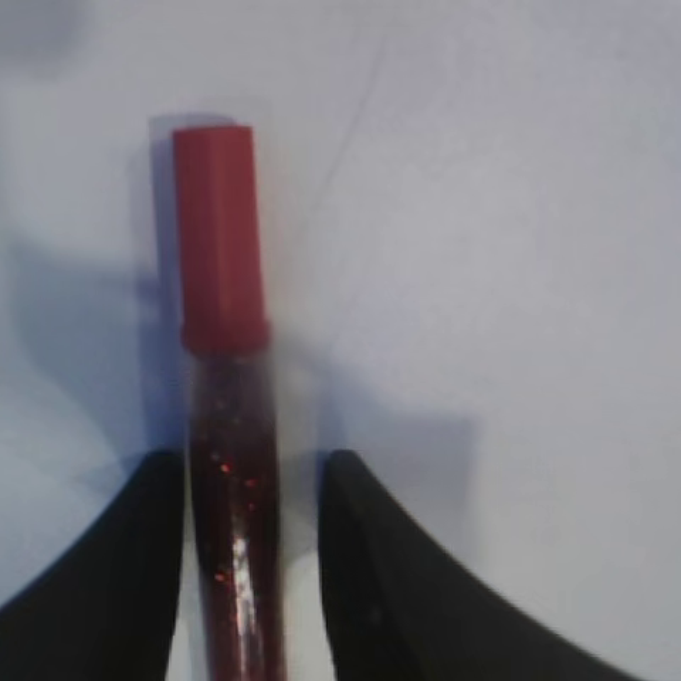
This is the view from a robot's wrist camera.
Work out how far left or right the red glitter glue tube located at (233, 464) is from the claw. [meters] 0.003 left
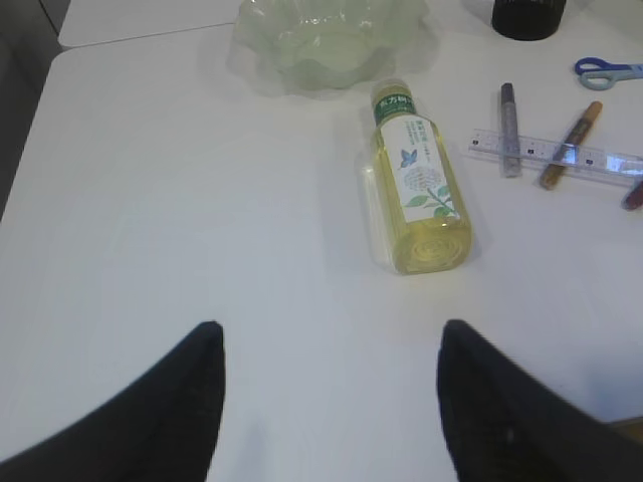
Work out how far left or right the ruler is from the claw. [meters] 0.241 right
